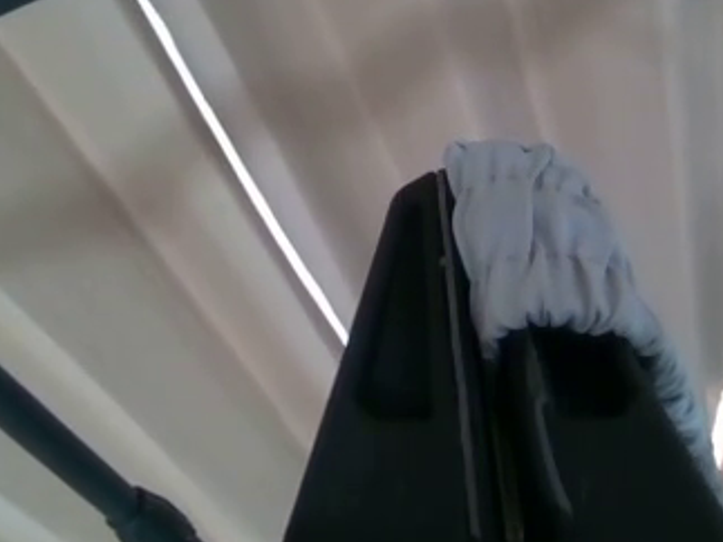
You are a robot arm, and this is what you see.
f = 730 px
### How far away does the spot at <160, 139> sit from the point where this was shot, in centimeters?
roughly 50.3 cm

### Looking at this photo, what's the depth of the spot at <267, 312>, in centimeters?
roughly 63.5 cm

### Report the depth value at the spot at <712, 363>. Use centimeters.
roughly 86.5 cm

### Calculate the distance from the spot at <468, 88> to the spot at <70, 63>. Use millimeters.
roughly 273 mm

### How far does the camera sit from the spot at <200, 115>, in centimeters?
roughly 49.6 cm

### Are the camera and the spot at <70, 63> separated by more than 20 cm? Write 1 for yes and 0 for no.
1

